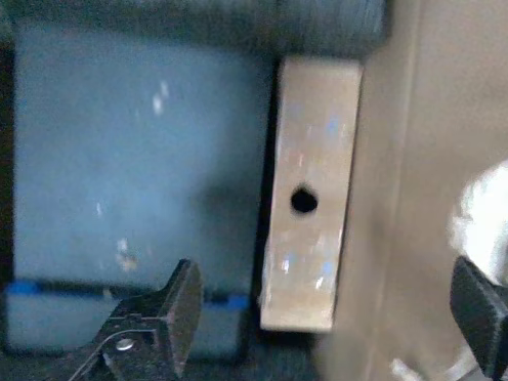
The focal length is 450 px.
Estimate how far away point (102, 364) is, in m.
0.104
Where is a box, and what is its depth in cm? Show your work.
Location: (320, 82)
Edge pixels: (272, 192), (346, 198)
Span in pixels = √((346 - 272)² + (198 - 192)²) = 74 px
Physical span ≈ 4.9 cm
Distance from the camera = focal length × physical span / span in pixels = 450 × 4.9 / 74 = 29.8 cm
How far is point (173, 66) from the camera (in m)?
0.280
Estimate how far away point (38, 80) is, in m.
0.272
